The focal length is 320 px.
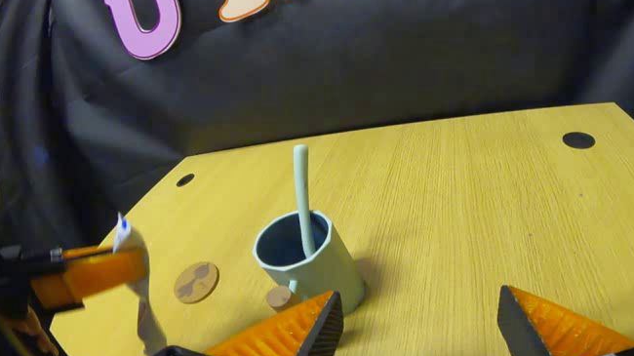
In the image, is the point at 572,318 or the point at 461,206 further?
the point at 461,206

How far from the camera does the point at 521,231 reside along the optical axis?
28.5 cm

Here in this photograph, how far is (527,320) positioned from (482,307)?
172mm

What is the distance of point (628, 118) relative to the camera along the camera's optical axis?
0.344m

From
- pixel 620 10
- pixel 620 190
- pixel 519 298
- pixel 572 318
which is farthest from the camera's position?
pixel 620 10

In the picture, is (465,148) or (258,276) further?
(465,148)

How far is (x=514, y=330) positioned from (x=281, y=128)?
69.6cm

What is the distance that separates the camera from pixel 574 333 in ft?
0.239

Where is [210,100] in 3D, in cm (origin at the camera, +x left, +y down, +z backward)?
(28.1, -20.7, -73.9)

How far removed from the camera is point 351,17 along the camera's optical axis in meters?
0.529

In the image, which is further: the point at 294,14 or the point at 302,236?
the point at 294,14

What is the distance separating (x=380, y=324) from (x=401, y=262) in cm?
8.6

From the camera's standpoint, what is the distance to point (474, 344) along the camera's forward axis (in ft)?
0.685

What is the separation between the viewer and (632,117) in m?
0.410

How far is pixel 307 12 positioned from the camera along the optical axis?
1.801 ft

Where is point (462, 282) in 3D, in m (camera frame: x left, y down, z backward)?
(-0.136, 0.121, -0.270)

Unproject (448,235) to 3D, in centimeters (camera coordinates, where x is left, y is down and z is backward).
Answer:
(-14.6, 7.7, -32.8)

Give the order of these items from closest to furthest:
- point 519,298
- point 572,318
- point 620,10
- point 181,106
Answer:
point 572,318
point 519,298
point 620,10
point 181,106

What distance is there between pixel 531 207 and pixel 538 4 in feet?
1.437

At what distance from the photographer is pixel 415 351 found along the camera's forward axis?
0.752ft

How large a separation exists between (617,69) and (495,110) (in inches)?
12.03

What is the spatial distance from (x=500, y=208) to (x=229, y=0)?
683 mm

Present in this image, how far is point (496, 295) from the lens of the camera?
23.9 centimetres
